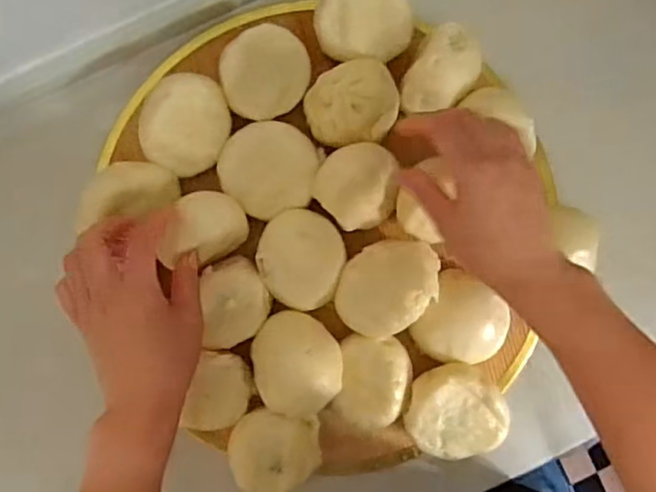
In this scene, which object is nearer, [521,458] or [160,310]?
[160,310]

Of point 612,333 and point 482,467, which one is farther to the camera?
point 482,467

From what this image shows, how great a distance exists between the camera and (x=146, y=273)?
416 millimetres

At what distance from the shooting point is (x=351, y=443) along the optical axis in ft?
1.764

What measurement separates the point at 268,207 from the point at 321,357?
0.129 metres

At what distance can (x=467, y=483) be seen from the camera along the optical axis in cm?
56.2

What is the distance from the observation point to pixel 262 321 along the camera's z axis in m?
0.495

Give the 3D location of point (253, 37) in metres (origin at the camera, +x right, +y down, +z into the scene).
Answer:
(-0.057, -0.159, 0.465)

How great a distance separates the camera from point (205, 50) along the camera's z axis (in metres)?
0.524

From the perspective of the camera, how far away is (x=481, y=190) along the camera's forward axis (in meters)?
0.386

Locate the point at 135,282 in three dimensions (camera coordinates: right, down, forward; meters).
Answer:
(-0.128, 0.024, 0.410)

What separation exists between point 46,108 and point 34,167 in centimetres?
6.5

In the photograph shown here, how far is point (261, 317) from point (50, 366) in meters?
0.277

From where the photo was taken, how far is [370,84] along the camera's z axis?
47.1cm

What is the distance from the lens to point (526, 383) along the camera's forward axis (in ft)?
1.795

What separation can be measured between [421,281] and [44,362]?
0.403 m

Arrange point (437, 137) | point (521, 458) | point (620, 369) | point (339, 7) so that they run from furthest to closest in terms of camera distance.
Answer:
point (521, 458)
point (339, 7)
point (437, 137)
point (620, 369)

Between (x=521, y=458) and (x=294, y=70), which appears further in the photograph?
(x=521, y=458)

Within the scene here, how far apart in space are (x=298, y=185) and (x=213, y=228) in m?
0.078

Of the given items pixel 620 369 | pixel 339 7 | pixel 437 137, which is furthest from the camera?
pixel 339 7

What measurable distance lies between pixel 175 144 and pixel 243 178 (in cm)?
5.9

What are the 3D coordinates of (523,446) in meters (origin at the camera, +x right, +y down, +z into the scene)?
(0.177, 0.182, 0.548)

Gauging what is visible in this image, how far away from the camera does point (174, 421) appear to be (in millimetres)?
403
